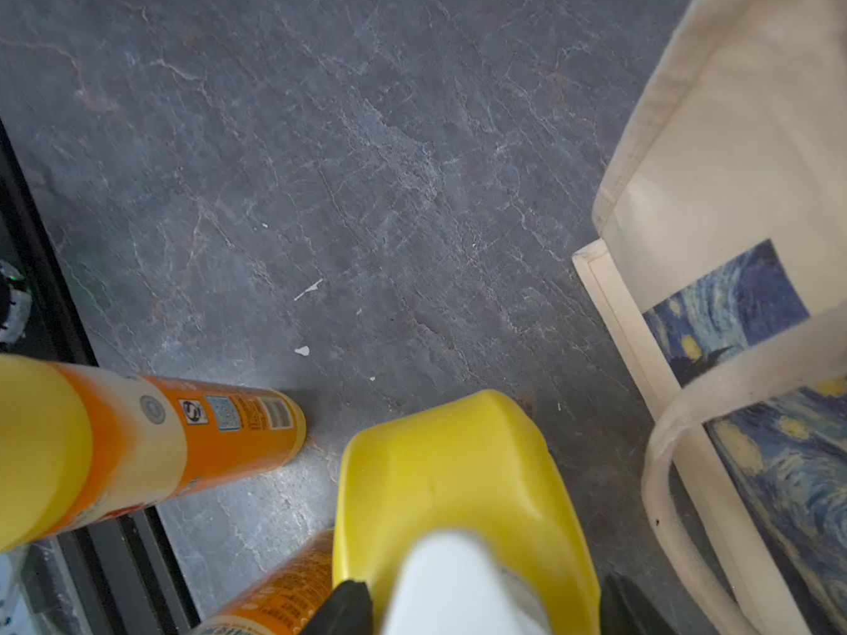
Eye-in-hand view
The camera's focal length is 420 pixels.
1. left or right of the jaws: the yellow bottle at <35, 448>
My answer: left.
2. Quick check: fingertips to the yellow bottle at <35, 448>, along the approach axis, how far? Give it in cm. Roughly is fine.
About 3 cm along the axis.
